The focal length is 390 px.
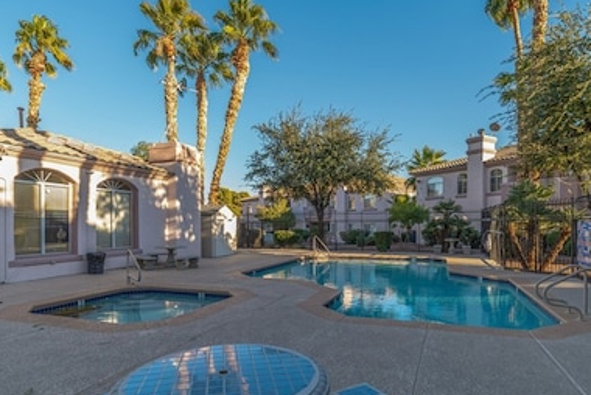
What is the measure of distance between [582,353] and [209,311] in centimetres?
559

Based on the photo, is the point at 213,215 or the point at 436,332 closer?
the point at 436,332

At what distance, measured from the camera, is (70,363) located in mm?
4323

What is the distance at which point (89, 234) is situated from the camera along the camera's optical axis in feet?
42.9

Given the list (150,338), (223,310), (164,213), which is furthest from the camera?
(164,213)

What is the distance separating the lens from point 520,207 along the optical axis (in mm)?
12523

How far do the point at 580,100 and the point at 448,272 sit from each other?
6.57 meters

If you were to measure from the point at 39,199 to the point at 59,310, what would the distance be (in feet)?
17.6

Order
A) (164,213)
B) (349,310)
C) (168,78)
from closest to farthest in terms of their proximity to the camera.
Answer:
(349,310)
(164,213)
(168,78)

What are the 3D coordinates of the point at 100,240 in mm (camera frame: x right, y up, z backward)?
(-6809, -1567, -13632)

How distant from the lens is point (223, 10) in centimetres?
2203

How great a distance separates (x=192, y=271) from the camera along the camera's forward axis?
1329cm

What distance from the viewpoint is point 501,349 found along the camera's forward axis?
4756mm

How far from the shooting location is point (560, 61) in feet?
35.1

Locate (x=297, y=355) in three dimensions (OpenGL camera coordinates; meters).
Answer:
(0.02, -1.08, -2.56)

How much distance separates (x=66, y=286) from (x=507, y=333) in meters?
10.1

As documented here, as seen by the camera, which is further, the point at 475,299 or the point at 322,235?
the point at 322,235

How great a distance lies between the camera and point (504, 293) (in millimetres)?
10313

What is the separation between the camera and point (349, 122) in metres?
21.6

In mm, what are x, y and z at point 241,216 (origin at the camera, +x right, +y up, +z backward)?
(-4247, -1709, -30953)

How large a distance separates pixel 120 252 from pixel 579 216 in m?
15.3

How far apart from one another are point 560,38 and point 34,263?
16174 millimetres

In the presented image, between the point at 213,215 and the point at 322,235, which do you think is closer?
the point at 213,215
